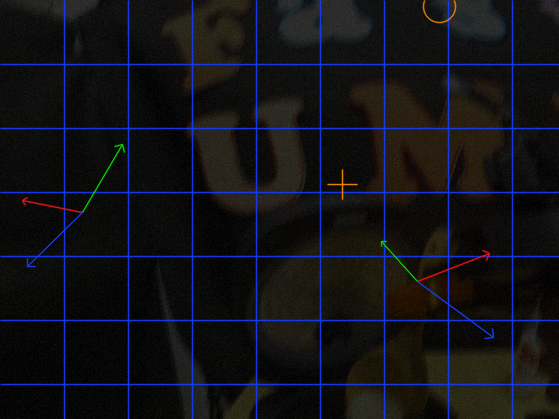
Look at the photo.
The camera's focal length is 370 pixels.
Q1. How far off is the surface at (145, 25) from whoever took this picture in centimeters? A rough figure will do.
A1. 99

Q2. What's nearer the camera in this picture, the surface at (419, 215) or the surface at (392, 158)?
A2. surface at (419, 215)

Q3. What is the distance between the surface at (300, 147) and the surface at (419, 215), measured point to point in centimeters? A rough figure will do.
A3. 57

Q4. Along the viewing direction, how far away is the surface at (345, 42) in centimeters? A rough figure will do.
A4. 80

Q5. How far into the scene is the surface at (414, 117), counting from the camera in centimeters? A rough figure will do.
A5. 75

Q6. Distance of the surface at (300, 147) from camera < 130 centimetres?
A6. yes

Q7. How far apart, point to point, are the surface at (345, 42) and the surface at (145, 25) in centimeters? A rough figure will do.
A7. 63

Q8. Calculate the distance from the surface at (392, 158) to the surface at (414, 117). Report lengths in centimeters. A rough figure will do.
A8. 12

